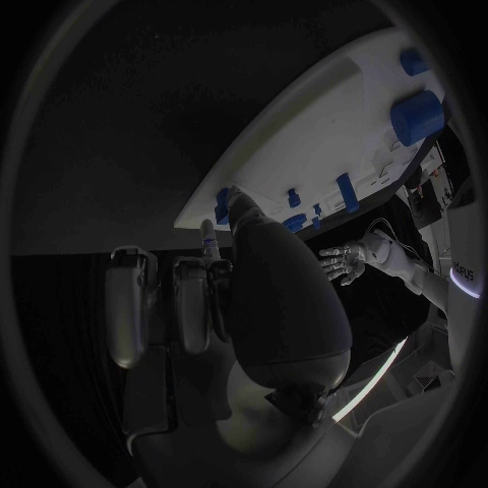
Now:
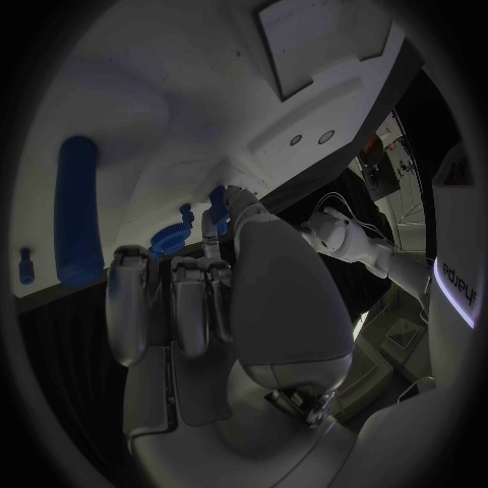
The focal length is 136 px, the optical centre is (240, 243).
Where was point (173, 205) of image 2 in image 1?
[313, 203]
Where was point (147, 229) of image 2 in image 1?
[292, 212]
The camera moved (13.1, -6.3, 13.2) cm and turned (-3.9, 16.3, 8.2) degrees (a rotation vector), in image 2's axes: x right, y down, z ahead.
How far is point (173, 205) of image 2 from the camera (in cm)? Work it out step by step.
Same point in image 1: (313, 203)
Lens distortion: too large to triangulate
Depth by eye ≈ 13.5 cm
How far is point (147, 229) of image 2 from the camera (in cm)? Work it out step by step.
Same point in image 1: (292, 212)
Lens distortion: too large to triangulate
Depth by eye ≈ 14.4 cm
